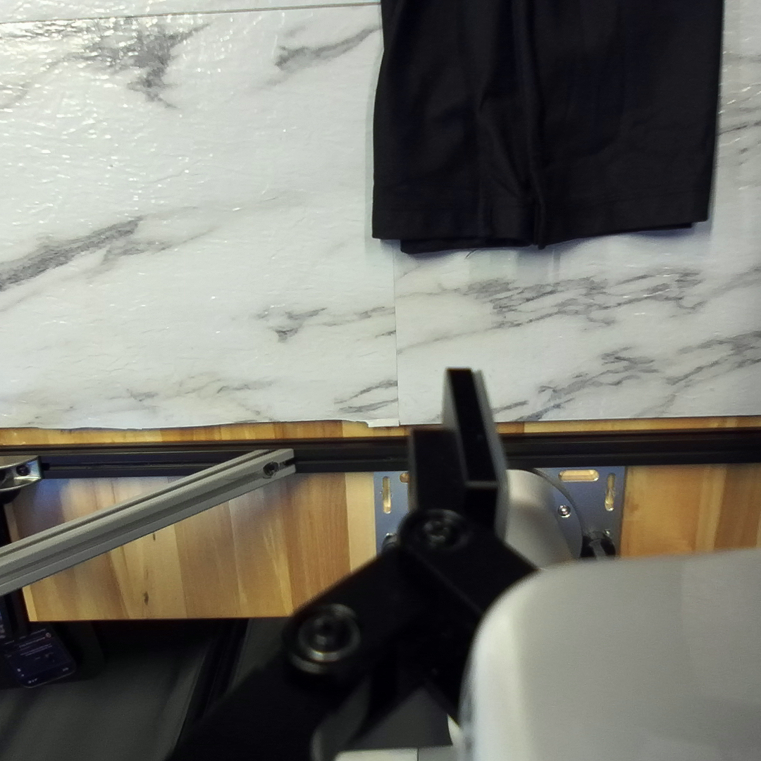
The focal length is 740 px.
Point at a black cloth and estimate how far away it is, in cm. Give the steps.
Pixel: (543, 125)
Opposite edges: (373, 126), (715, 126)
Apparent span = 715 - 373 = 342 px
Physical span: about 21.0 cm
Distance = focal length * physical span / apparent span = 740 * 21.0 / 342 = 45.4 cm
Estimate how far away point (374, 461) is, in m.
0.545
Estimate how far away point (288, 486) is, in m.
0.567
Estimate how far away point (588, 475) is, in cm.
55.0
